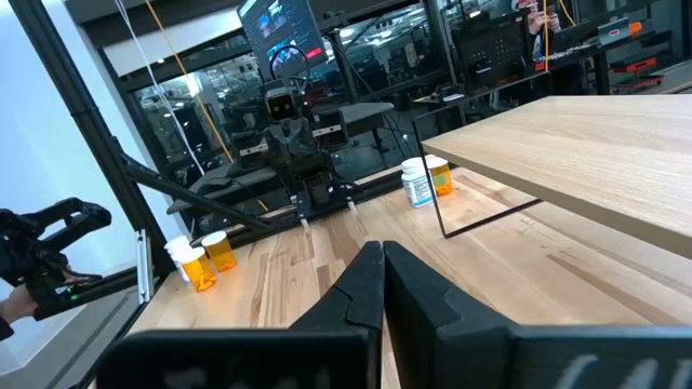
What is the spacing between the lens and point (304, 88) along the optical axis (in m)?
0.616

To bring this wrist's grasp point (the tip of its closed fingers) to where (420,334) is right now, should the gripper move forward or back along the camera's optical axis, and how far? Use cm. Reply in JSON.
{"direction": "back", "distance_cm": 4.2}

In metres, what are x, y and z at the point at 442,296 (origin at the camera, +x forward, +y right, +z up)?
(0.069, 0.018, -0.020)

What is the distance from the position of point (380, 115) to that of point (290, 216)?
485 millimetres

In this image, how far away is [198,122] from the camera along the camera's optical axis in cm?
341.9

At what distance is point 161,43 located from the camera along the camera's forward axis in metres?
3.065

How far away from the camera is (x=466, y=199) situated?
0.597 meters

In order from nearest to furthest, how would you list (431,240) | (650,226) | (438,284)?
(438,284) < (650,226) < (431,240)

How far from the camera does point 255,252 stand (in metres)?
0.673

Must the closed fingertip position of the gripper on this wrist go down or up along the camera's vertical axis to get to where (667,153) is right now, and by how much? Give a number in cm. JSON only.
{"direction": "up", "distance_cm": 4.4}

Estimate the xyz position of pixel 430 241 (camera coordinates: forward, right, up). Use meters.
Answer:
(0.505, 0.111, -0.067)

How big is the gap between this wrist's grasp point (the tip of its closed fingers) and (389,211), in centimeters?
54.8

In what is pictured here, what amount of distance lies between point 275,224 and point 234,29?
2.955m

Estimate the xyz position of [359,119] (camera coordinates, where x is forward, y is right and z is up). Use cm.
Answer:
(107.2, 1.8, 23.0)

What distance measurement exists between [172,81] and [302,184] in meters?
3.106

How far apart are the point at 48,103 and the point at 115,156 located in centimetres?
286.0

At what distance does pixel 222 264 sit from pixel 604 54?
9.744 feet

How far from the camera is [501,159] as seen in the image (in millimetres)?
308

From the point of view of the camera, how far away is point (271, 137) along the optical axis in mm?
585

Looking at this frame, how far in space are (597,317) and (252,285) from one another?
44.9 cm

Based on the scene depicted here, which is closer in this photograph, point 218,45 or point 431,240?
point 431,240

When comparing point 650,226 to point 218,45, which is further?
point 218,45

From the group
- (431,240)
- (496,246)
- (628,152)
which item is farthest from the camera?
(431,240)

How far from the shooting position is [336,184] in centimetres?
76.4

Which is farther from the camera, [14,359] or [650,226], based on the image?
[14,359]

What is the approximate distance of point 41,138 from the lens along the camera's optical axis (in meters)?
2.702

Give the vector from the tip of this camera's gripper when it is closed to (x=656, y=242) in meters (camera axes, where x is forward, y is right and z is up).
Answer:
(0.053, 0.131, -0.004)
